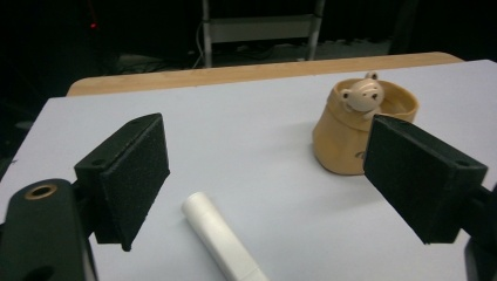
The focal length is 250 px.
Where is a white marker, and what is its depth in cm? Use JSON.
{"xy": [219, 239], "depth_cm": 18.7}
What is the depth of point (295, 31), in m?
1.74
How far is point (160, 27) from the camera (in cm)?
166.9
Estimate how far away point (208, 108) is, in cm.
35.0
